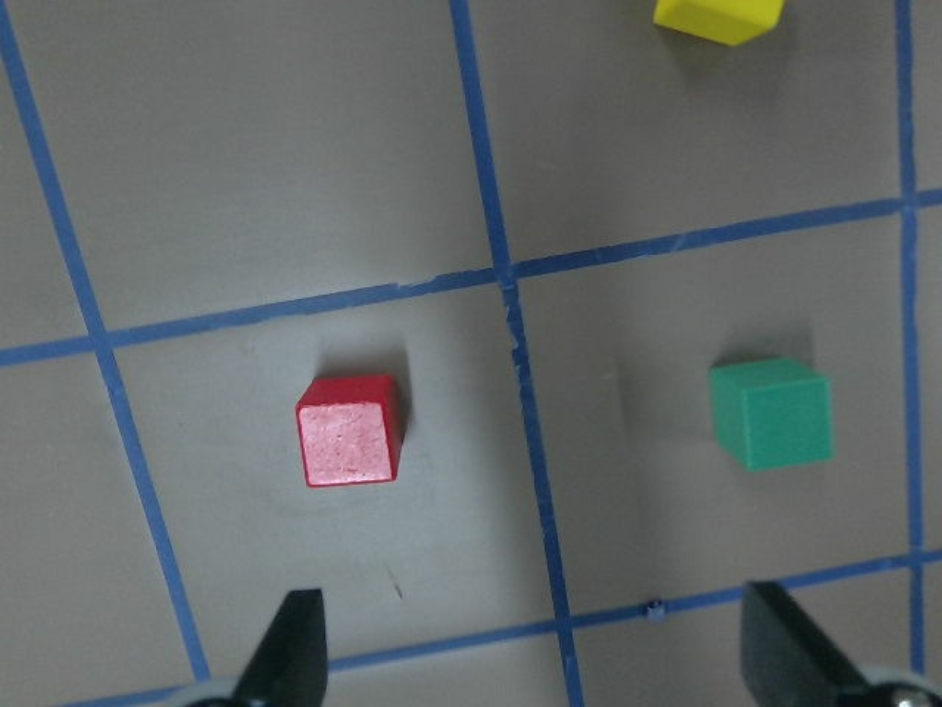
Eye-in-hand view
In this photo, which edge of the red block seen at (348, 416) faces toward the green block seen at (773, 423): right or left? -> right
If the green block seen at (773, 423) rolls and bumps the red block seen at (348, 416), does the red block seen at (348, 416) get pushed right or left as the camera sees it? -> left
